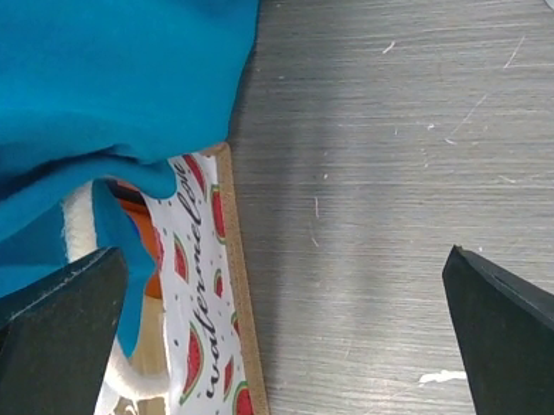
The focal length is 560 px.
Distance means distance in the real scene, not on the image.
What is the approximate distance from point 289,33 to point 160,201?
21.7cm

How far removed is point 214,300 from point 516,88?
26.3cm

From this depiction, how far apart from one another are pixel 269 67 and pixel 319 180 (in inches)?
4.12

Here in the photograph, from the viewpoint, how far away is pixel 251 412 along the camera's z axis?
0.407 metres

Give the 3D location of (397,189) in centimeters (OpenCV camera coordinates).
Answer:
(8.9, -1.4, 41.0)

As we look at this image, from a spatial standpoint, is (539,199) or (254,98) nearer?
(539,199)

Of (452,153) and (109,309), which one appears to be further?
(452,153)

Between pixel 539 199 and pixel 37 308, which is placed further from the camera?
pixel 539 199

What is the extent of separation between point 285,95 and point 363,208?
0.112 metres

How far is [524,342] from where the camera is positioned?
99mm

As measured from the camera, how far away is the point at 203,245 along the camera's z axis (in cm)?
37.6

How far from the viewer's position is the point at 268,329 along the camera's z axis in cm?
42.3

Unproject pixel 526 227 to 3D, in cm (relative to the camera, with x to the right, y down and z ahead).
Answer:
(17.3, 1.4, 38.1)

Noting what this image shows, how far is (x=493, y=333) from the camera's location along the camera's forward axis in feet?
0.374

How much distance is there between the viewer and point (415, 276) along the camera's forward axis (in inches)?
15.65

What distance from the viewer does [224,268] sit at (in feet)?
1.400

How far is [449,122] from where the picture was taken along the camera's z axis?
15.97 inches

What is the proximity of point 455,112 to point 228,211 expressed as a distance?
188 mm

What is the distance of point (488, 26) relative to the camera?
0.408 metres

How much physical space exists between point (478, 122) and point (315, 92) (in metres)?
0.126

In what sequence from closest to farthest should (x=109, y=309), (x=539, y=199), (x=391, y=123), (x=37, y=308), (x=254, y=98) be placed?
1. (x=37, y=308)
2. (x=109, y=309)
3. (x=539, y=199)
4. (x=391, y=123)
5. (x=254, y=98)

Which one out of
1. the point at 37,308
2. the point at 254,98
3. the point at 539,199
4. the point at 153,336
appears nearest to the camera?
the point at 37,308

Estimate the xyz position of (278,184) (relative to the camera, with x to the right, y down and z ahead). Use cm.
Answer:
(0.1, -1.8, 43.7)
